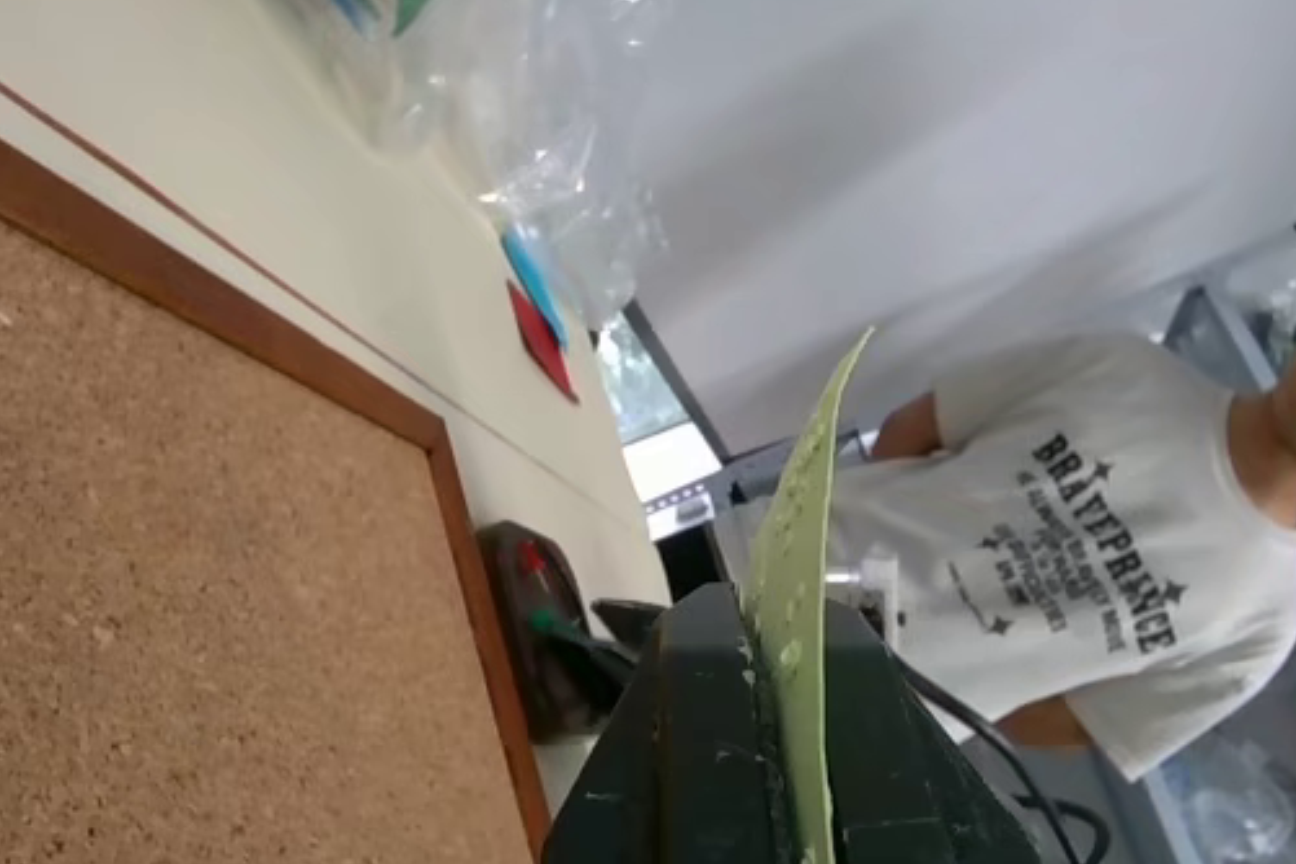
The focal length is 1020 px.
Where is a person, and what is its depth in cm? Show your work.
Position in the image: (1067, 567)
Edge pixels: (1140, 336), (1218, 722)
Span in pixels = √((1218 - 1140)² + (722 - 336)²) = 394 px
Real span ≈ 39.7 cm
Depth = focal length · real span / span in pixels = 1020 · 39.7 / 394 = 102.8 cm
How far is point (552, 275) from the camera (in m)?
0.60
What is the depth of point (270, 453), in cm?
25.2
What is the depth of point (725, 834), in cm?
6.4
